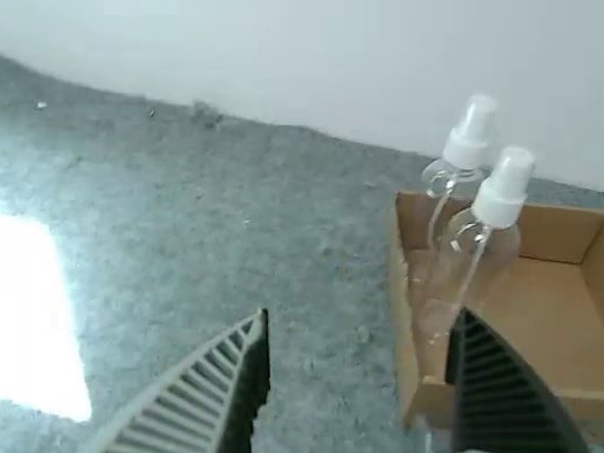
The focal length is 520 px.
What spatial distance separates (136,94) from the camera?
1.833ft

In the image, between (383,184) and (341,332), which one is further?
(383,184)

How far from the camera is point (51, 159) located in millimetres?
465

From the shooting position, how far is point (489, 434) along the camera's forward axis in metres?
0.083

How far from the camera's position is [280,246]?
0.401 meters

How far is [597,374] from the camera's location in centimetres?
33.3

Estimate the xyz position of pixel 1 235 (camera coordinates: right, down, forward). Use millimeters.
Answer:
(-220, 6, 392)

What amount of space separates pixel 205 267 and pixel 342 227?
0.380 ft

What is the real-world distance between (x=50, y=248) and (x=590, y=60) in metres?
0.452

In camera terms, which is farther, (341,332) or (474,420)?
(341,332)

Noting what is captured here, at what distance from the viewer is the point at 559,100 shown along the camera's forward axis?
1.494 ft

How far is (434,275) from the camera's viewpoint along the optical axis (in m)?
0.324

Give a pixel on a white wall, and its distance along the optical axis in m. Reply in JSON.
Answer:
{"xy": [326, 29], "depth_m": 0.464}

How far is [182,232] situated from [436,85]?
0.860 feet

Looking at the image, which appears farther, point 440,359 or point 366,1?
point 366,1

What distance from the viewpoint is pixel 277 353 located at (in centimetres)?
32.9

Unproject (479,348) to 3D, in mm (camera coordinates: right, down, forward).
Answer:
(38, 26, 109)

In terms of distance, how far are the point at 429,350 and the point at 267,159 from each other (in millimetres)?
239
